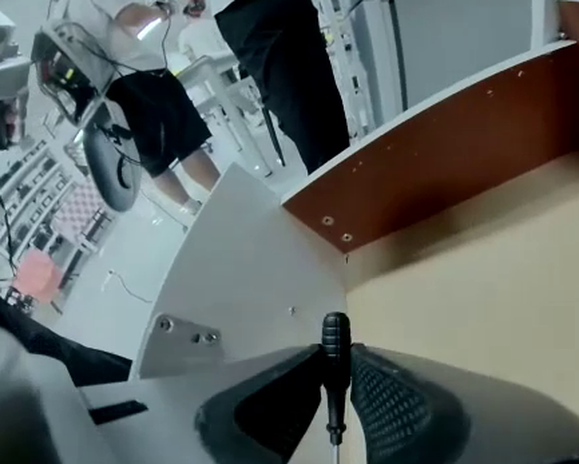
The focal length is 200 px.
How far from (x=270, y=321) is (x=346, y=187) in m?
0.119

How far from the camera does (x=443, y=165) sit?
124 millimetres

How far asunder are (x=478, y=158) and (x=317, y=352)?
18.1cm

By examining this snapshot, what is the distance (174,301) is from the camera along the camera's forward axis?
0.342ft

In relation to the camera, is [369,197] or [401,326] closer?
[401,326]

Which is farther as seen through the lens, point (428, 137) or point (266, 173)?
point (266, 173)

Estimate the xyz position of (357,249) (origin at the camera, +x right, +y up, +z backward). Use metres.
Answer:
(0.076, -0.020, -0.218)

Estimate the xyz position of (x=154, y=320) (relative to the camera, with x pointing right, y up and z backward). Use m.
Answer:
(-0.070, -0.043, -0.093)

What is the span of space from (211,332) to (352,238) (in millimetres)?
159

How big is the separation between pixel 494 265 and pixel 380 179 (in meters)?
0.111

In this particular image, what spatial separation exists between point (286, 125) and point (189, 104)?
1.676 ft

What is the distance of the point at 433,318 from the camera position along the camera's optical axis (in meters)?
0.117

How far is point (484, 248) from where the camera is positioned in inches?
4.29

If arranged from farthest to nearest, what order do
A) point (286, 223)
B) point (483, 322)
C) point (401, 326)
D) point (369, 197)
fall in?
point (286, 223), point (369, 197), point (401, 326), point (483, 322)

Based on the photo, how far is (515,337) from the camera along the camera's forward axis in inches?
2.60

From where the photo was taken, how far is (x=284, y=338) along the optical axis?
5.29 inches

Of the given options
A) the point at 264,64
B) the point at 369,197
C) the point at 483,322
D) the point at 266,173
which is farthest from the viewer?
the point at 266,173

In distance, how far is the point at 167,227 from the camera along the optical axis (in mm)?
1493

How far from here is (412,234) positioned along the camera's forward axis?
0.557ft

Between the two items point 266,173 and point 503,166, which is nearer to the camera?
point 503,166

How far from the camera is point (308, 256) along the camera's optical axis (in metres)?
0.187

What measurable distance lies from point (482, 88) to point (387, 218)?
0.132 meters

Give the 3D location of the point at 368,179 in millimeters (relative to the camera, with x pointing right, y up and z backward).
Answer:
(62, 43, -152)
